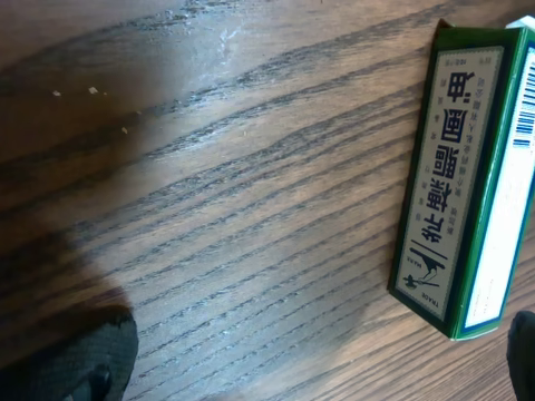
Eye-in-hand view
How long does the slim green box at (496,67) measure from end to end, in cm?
Maybe 9.2 cm.
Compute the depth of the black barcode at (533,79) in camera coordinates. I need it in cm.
Estimated at 10.0 cm.
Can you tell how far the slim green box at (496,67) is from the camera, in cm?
About 10.0 cm.
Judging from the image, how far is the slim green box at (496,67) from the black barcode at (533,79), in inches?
Around 0.4 in, point to point.
